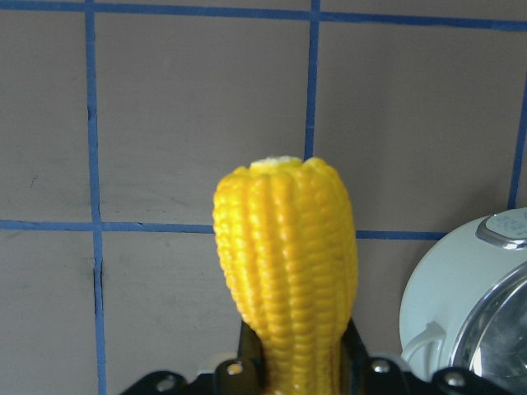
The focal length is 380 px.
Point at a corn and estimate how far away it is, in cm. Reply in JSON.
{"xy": [284, 230], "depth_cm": 12.3}
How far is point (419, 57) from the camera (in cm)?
41.3
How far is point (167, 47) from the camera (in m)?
0.408
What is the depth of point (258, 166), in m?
0.138
